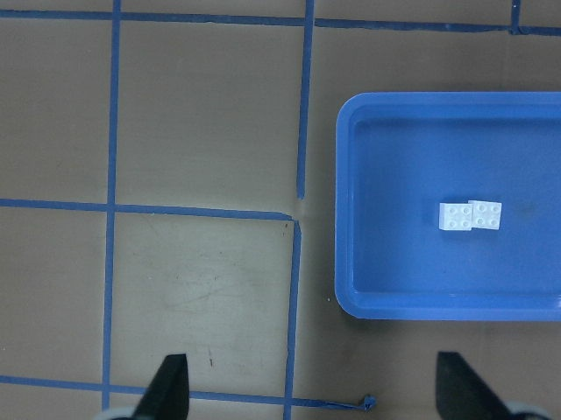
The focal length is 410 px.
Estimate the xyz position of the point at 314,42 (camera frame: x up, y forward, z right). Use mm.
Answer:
(208, 499, 39)

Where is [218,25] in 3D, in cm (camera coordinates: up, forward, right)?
(23.1, 50.3, -7.9)

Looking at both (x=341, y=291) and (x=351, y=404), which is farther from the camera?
(x=351, y=404)

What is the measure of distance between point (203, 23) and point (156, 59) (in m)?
0.074

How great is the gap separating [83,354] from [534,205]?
1.987 ft

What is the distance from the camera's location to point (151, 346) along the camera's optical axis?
0.532 meters

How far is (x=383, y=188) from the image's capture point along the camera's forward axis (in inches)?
19.82

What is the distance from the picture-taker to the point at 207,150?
20.20 inches

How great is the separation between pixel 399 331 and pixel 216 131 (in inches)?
13.45

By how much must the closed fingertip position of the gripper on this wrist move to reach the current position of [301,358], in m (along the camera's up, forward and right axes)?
(-0.131, 0.363, 0.011)

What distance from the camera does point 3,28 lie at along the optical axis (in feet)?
1.694

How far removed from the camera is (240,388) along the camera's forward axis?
0.529 metres

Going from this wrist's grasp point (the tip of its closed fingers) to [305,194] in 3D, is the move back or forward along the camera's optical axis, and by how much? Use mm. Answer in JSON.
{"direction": "forward", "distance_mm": 350}

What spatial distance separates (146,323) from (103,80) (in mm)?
317

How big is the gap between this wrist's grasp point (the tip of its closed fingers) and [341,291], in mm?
330

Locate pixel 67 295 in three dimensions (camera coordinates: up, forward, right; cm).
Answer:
(-11.0, 53.3, -28.2)

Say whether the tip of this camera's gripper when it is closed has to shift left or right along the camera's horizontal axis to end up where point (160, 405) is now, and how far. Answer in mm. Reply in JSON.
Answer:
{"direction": "left", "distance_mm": 46}

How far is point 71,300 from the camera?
20.99 inches

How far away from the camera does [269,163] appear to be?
51.0cm

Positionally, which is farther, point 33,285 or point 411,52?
point 33,285

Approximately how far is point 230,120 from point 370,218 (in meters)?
0.214

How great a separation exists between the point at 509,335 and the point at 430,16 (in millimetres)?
407

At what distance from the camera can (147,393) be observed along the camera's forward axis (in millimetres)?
118

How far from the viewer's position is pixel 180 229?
52.1 centimetres
